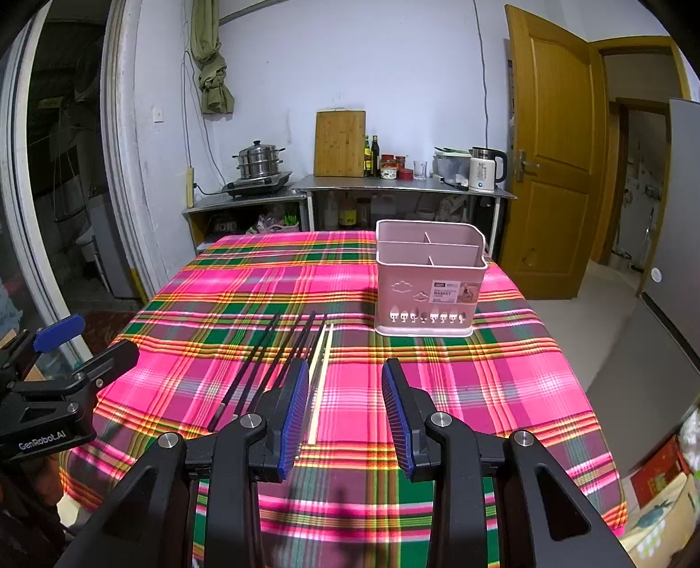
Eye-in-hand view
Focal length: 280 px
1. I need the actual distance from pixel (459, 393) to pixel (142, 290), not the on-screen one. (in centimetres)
169.3 cm.
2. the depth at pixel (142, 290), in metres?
1.312 m.
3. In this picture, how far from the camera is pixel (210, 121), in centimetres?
153.1 cm.
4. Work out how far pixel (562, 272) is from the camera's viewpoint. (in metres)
1.570 m.
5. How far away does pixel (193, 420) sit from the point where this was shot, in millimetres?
261 mm.
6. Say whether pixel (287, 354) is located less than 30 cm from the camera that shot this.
Nope.
